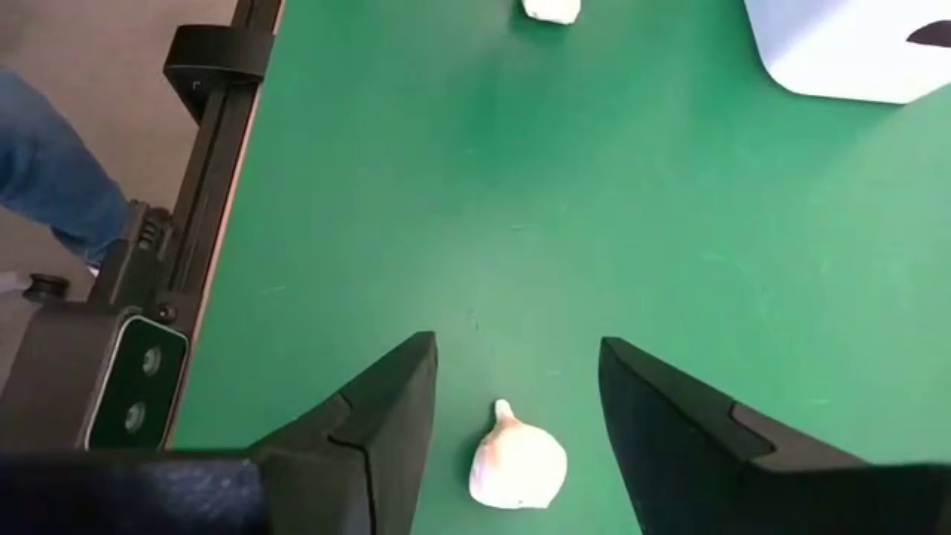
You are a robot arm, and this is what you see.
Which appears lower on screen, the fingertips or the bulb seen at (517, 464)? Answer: The bulb seen at (517, 464).
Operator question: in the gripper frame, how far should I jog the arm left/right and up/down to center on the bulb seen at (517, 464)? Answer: Right 0.004 meters, down 0.068 meters.
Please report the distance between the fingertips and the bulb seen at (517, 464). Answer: 0.079 meters.
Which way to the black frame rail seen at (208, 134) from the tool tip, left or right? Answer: Left.
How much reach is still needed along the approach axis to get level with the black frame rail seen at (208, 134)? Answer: 0.132 meters.
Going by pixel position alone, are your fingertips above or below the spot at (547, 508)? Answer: Above.
